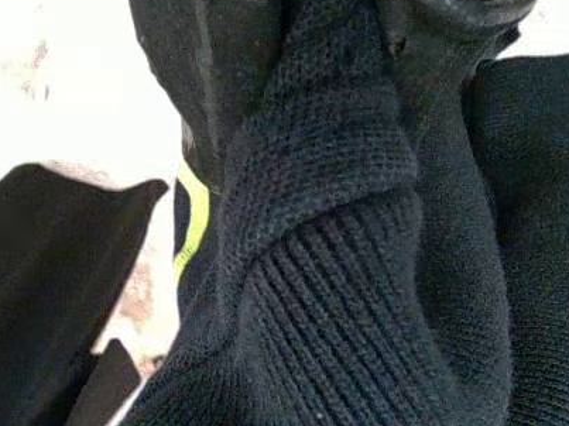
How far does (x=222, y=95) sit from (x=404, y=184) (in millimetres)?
22

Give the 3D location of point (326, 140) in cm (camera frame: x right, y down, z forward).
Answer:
(0.4, -0.7, 5.6)

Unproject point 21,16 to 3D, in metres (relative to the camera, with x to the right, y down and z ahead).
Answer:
(-0.386, -0.289, 0.806)

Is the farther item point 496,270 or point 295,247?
point 496,270

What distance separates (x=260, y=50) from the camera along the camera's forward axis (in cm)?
5.7

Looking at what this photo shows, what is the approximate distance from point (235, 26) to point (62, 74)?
87.2 cm

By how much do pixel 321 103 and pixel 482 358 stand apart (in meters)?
0.04

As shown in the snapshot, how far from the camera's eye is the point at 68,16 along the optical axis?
79.7cm

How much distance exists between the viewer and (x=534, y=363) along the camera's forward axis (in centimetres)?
7.9

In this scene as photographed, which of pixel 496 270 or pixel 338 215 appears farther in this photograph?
pixel 496 270

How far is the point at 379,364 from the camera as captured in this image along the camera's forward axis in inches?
2.15

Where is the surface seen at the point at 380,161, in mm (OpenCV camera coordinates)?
(9, -5, 55)

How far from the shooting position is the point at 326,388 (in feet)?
0.18

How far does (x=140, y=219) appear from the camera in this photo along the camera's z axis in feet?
2.52

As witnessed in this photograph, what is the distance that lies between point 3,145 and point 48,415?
0.60 meters

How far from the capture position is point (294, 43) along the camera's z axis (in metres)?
0.06

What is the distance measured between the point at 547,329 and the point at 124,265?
656 millimetres

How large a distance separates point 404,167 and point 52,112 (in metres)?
0.91

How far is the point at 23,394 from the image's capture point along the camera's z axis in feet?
1.52

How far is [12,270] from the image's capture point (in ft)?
1.92
